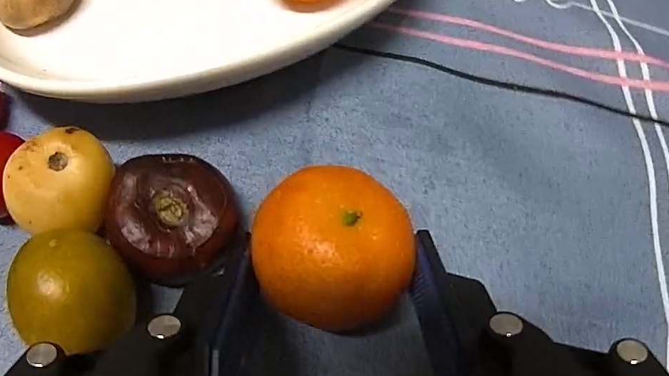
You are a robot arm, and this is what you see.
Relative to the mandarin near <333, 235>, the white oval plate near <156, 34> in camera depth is farther.
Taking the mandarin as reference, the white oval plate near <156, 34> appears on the left side in the photo.
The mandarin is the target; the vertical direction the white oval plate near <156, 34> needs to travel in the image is down.
